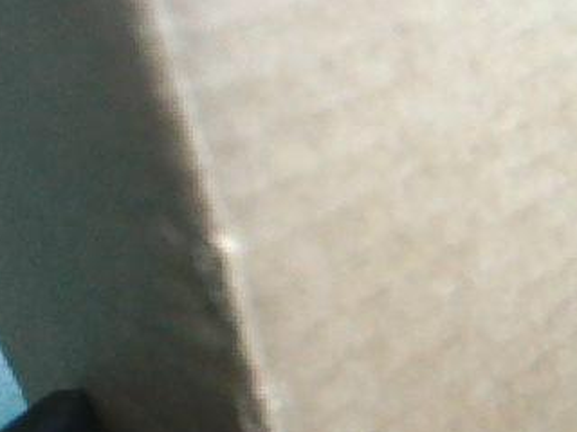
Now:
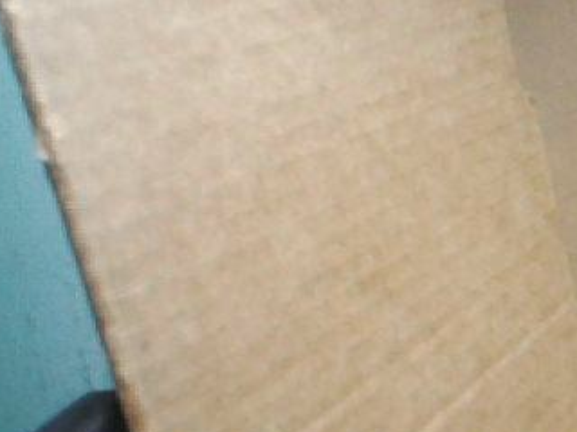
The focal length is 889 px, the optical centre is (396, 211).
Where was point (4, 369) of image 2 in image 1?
out of view
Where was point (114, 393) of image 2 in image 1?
on the gripper
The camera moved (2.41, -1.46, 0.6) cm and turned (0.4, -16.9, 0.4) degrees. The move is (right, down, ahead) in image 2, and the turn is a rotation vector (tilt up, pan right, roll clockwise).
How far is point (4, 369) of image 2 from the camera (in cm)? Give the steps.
Same point in image 1: out of view, so can't triangulate
Estimated depth ≈ 35.6 cm
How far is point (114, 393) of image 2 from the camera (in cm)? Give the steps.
Same point in image 1: it moves with the camera, so can't triangulate
Estimated depth ≈ 11.1 cm
